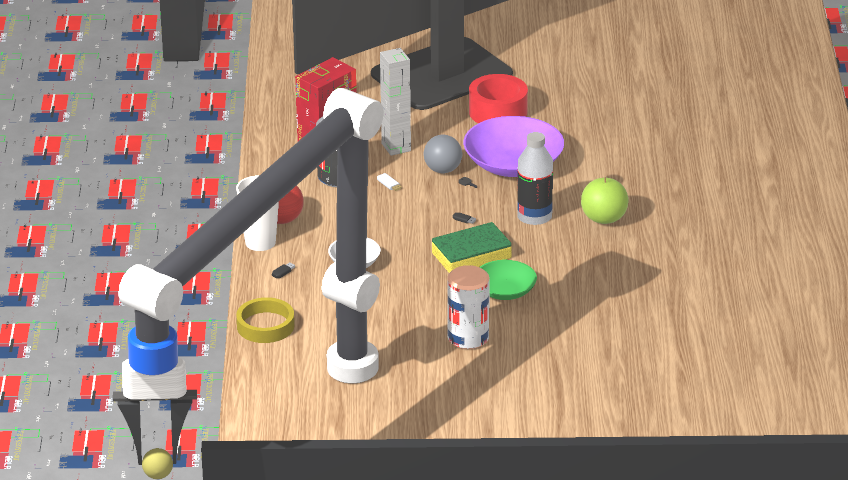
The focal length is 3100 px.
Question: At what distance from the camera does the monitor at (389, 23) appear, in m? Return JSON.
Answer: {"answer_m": 5.48}

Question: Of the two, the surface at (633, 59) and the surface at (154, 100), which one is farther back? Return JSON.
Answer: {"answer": "surface at (154, 100)"}

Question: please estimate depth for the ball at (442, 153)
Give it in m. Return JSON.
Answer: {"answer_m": 5.30}

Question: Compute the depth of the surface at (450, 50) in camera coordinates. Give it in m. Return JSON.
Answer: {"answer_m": 5.56}

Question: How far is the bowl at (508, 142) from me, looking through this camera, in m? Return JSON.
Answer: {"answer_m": 5.41}

